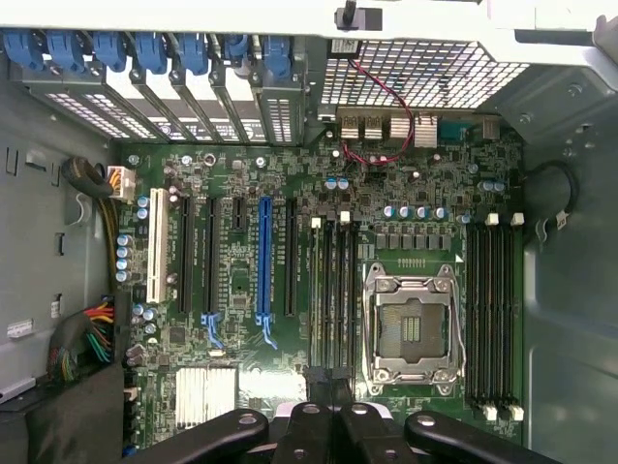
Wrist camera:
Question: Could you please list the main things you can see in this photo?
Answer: Motherboard, computer case, expansion slots, memory slots, CPU socket, heatsink, cables, black gripper

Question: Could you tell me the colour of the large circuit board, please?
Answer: The large circuit board is green.

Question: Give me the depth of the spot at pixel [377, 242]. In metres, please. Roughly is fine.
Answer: 0.30 metres

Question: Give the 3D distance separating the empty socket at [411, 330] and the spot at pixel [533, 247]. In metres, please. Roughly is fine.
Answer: 0.12 metres

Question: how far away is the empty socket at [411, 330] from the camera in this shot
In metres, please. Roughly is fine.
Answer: 0.30 metres

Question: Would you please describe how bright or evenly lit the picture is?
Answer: The scene is brightly lit overall, with glare on some of the metal and white parts and darker areas near the lower left.

